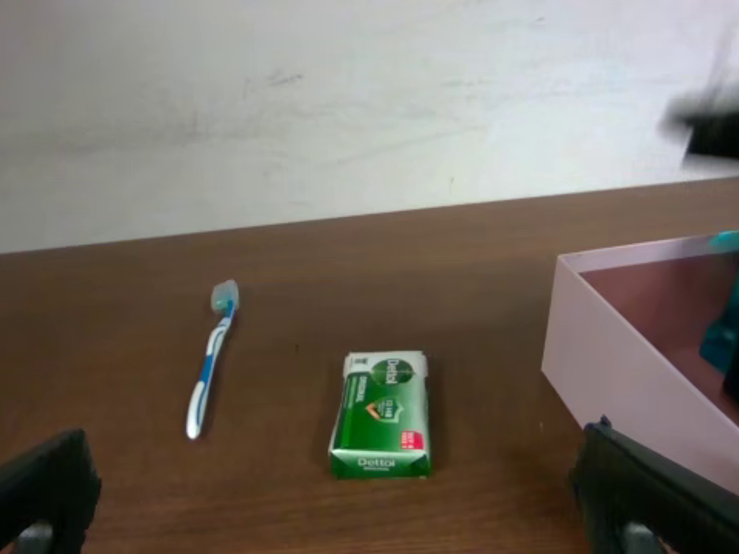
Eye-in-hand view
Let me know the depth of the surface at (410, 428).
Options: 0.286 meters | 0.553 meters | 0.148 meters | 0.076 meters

0.286 meters

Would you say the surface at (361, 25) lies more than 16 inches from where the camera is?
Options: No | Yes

Yes

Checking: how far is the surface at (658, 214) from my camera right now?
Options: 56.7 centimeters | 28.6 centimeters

56.7 centimeters

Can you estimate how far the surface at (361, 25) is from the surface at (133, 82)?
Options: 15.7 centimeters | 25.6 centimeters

25.6 centimeters

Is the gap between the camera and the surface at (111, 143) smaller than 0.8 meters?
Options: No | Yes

Yes

